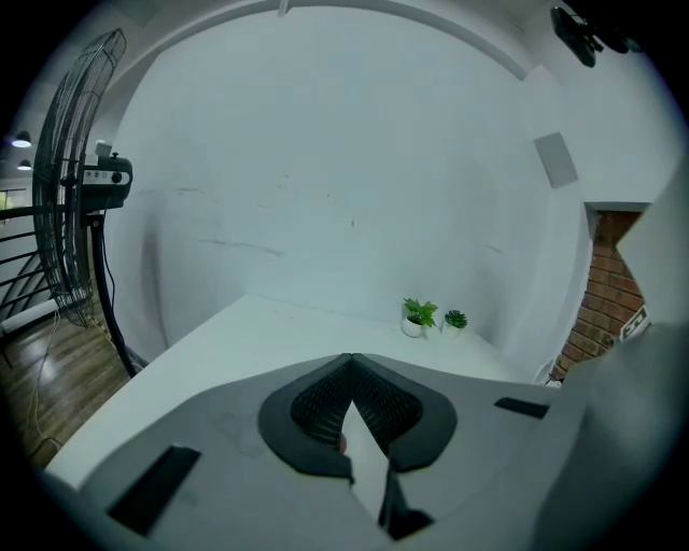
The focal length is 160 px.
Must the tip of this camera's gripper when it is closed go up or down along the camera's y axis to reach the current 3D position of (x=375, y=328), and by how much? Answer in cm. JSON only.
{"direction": "down", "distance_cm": 8.4}

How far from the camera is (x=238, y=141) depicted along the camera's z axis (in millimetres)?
324

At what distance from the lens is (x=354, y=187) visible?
0.370 metres

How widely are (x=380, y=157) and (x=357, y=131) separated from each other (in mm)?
92

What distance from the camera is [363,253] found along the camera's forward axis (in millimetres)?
406

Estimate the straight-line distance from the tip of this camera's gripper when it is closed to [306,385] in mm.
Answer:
50

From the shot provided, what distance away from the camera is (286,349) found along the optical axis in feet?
0.881

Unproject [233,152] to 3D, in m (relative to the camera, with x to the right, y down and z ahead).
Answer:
(-0.312, -0.341, 0.331)

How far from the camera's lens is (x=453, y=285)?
430 mm

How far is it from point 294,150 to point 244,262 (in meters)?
0.323

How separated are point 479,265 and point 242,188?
2.351 ft

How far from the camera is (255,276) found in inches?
16.15

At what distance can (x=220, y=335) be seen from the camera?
246mm

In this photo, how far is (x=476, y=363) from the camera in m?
0.310

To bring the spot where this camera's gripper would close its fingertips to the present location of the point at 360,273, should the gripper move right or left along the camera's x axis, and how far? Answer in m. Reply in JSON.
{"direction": "right", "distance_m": 0.029}

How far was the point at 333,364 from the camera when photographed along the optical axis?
0.094 meters

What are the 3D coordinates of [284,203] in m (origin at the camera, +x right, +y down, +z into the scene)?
(-0.153, -0.179, 0.373)

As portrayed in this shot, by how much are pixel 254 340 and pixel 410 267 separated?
399mm

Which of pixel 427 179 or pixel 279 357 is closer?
pixel 279 357

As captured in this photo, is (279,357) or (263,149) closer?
(279,357)

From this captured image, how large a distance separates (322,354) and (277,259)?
262 millimetres

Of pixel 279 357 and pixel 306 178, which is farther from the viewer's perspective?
pixel 306 178

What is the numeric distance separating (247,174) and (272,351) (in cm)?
43.2

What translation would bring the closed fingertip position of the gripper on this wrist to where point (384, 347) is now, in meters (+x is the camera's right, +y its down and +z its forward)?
(0.078, 0.106, 0.227)

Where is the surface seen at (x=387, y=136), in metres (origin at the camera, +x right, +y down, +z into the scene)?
(0.107, -0.363, 0.339)
